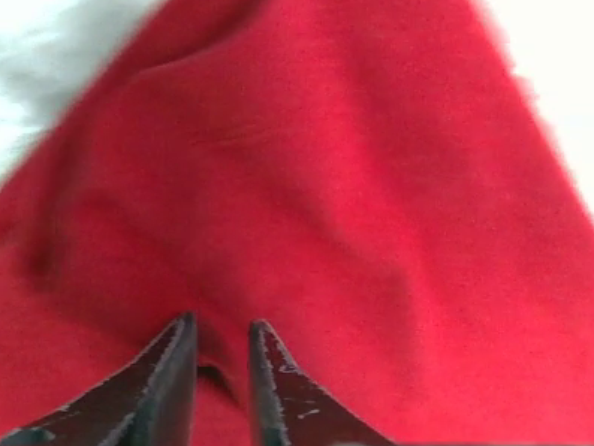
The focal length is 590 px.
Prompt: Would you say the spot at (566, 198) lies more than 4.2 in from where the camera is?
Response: Yes.

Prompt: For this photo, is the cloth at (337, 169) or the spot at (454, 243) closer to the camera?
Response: The cloth at (337, 169).

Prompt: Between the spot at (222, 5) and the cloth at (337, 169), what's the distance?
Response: Approx. 2.0 in.

